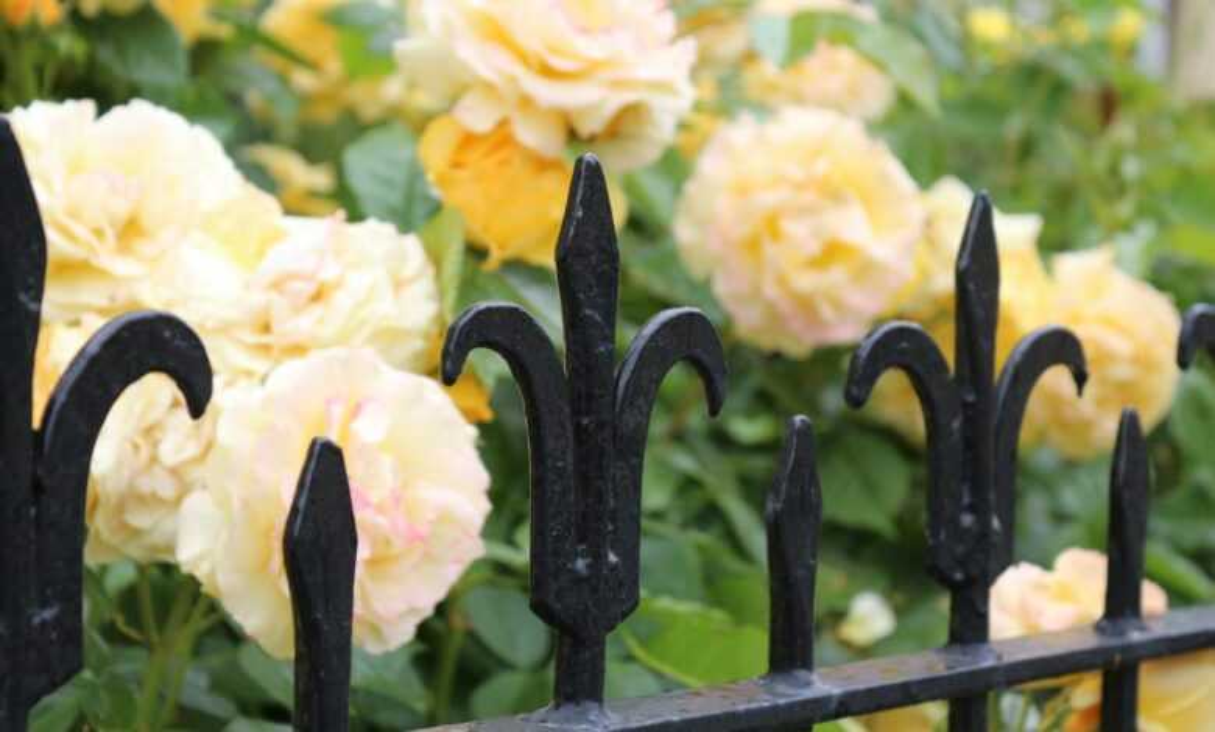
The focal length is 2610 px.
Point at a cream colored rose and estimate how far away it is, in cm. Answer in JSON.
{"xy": [383, 480], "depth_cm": 88.0}
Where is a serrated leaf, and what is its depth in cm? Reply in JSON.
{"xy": [693, 644], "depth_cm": 107.7}
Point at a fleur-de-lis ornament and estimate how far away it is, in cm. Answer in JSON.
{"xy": [588, 430], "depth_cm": 85.1}
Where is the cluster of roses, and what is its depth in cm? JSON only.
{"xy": [267, 363], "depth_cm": 95.0}
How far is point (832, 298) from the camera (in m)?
1.256
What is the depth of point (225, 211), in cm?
99.1
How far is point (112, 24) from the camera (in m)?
1.296
